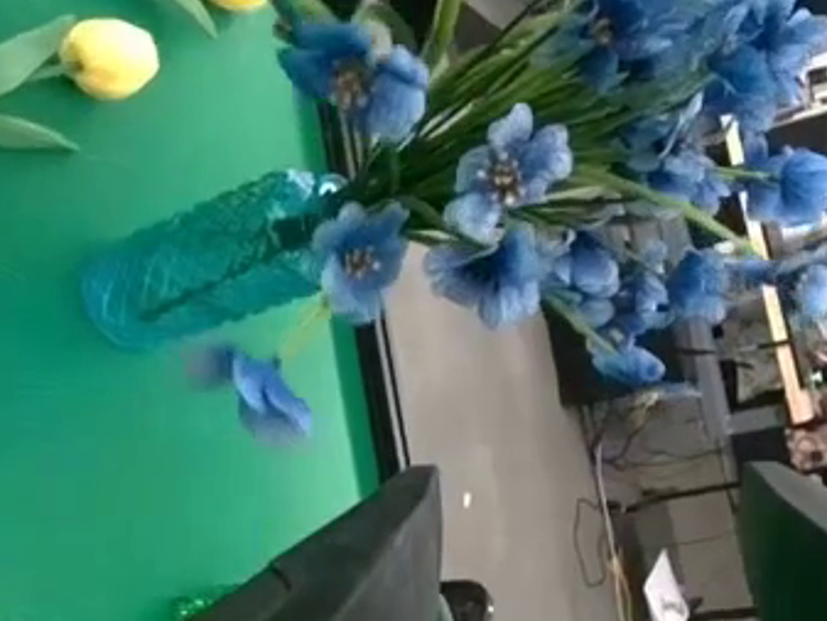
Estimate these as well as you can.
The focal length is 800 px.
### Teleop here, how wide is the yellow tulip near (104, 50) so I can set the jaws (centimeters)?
4.3 centimeters

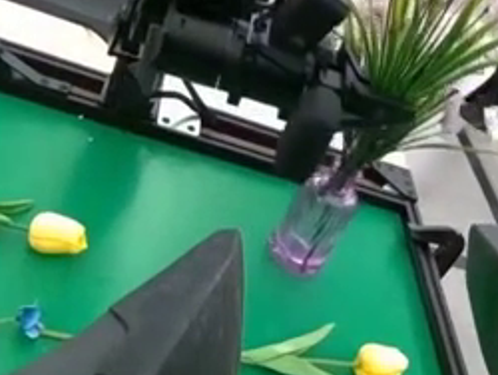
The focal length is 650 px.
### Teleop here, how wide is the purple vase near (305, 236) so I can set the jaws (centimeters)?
5.3 centimeters

